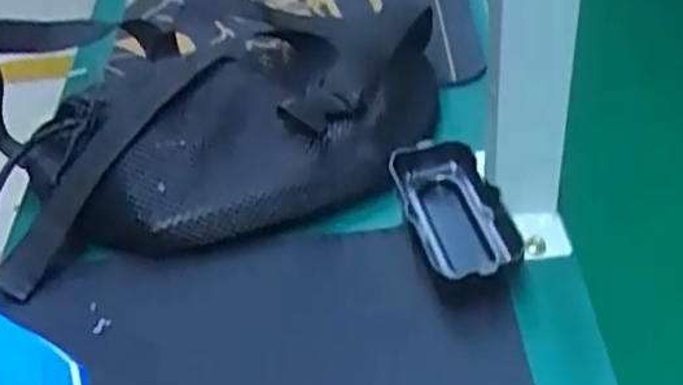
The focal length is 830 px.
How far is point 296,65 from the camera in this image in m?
0.61

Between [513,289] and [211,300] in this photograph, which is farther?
[211,300]

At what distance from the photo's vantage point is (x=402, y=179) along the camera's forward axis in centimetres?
51.1

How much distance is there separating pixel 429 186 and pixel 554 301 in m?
0.11

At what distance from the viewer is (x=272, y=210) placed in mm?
502

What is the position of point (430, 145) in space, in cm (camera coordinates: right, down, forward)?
(5.5, -2.9, 50.9)

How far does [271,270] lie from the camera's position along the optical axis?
49.3 cm

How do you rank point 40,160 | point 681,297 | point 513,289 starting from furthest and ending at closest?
point 681,297 → point 40,160 → point 513,289

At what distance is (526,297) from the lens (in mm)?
448

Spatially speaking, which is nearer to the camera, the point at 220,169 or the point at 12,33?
the point at 220,169

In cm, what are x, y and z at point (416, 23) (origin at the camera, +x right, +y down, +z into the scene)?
(5.7, -12.8, 63.1)

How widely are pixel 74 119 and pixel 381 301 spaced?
0.24 metres

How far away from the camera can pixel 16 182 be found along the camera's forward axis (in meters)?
0.55

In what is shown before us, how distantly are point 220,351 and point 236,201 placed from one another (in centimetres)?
9.0

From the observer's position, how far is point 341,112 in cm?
51.8

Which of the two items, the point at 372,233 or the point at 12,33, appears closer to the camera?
the point at 372,233

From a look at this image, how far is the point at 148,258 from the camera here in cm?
49.5

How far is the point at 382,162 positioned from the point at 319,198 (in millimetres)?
46

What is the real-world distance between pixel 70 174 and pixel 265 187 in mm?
122

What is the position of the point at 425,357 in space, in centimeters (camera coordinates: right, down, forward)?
(4.6, 9.0, 45.2)

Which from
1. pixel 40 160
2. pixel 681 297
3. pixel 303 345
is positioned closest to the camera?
pixel 303 345

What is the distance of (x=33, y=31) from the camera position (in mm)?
594

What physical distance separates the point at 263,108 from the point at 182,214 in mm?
85
